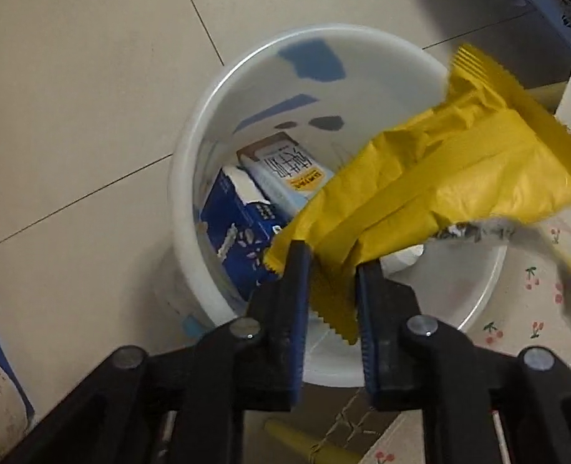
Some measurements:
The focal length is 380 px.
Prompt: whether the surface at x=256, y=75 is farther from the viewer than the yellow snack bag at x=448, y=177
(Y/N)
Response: Y

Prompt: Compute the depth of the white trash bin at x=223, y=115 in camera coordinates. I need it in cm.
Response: 17.6 centimeters

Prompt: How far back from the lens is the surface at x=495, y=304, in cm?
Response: 18.9 centimeters

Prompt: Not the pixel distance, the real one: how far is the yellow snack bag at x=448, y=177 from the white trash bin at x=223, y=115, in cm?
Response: 11.4 centimeters

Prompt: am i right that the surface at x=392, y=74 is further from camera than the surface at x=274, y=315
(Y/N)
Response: Y

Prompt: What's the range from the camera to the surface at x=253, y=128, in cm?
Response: 28.1 centimeters

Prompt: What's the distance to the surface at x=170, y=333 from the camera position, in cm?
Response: 44.4 centimeters

